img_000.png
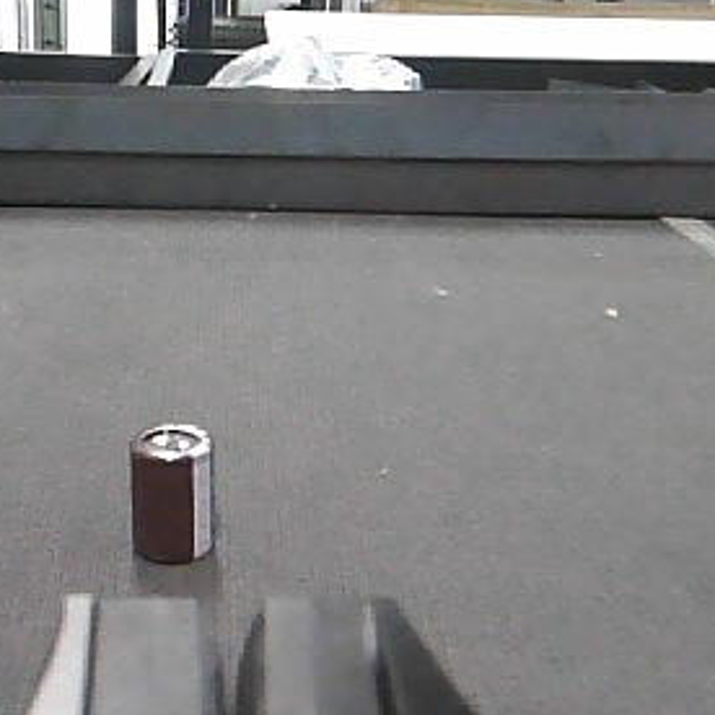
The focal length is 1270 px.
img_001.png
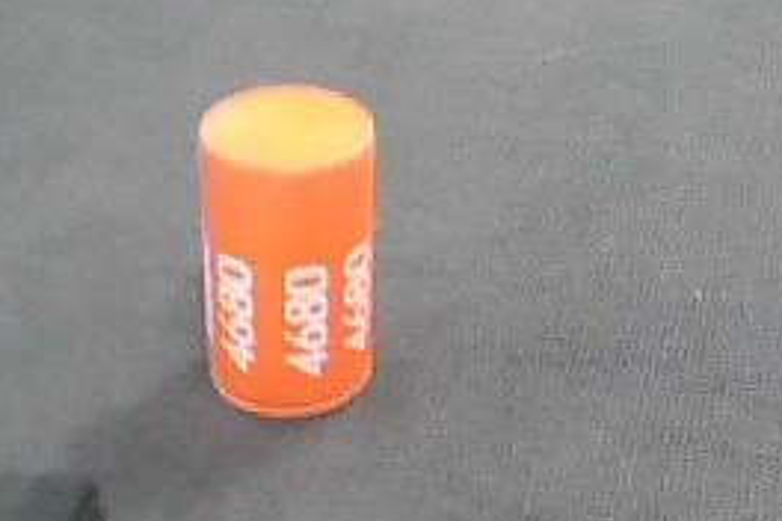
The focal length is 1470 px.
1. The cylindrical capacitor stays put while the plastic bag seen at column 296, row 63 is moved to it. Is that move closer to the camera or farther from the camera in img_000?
closer
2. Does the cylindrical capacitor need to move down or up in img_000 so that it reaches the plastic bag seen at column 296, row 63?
up
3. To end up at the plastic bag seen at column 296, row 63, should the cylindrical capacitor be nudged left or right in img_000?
right
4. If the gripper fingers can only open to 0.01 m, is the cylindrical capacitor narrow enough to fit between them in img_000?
no
